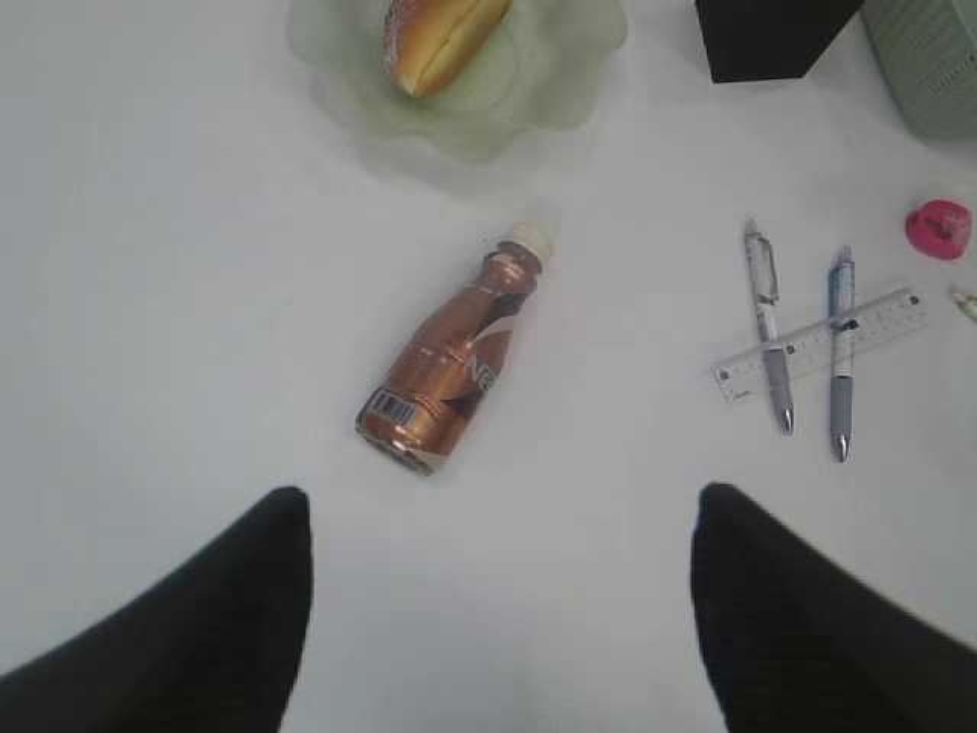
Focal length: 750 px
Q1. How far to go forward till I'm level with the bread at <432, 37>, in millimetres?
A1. 413

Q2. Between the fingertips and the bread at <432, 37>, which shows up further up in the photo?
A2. the bread at <432, 37>

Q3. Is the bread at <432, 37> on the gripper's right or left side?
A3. left

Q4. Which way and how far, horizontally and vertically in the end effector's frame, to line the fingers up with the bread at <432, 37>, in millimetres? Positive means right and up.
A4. (-41, 81)

